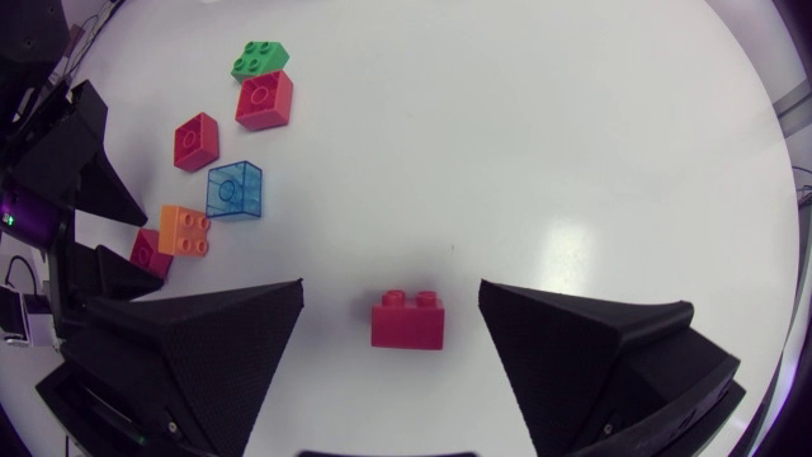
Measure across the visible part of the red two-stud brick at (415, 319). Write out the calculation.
Actual span ≈ 3.1 cm
Edge pixels: (370, 318), (443, 321)
Span in the image = √((443 - 370)² + (321 - 318)²) = 73 px
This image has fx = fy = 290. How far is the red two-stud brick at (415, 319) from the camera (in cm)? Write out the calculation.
Depth = focal length · actual span / span in the image = 290 · 3.1 / 73 = 12.3 cm
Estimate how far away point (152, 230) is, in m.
0.165
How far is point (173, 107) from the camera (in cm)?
20.1
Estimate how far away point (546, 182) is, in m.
0.150
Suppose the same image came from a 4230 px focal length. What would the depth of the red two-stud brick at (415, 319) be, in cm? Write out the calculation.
Depth = focal length · actual span / span in the image = 4230 · 3.1 / 73 = 179.6 cm
